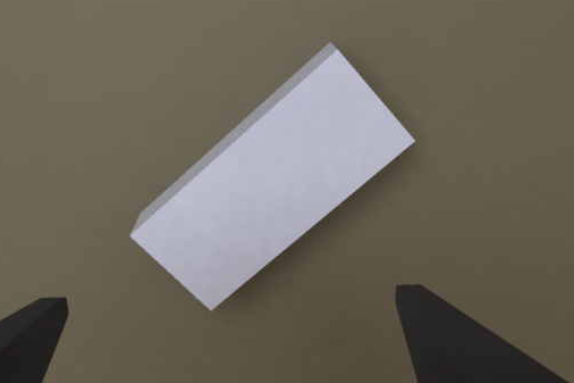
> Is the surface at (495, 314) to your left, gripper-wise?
no
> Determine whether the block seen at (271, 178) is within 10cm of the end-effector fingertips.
yes
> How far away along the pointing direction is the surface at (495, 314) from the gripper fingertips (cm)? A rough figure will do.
10cm
